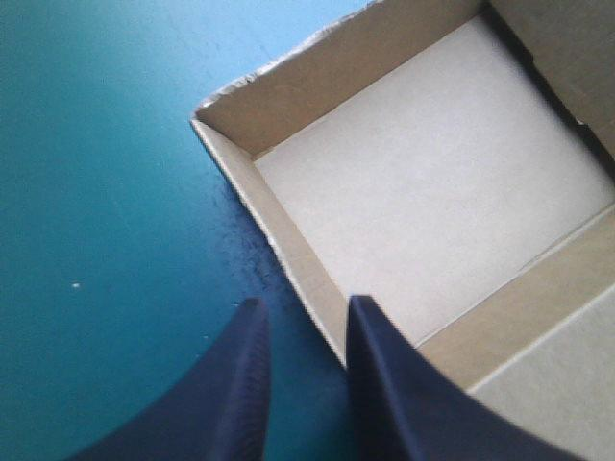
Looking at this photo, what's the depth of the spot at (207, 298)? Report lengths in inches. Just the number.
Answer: 12.8
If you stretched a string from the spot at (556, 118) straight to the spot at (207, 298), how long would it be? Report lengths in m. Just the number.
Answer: 0.275
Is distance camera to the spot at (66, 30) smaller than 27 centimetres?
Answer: no
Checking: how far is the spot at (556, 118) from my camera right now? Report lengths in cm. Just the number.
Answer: 33.9
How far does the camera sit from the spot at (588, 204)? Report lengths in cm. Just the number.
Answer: 33.3
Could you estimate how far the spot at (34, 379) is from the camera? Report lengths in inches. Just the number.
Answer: 12.5
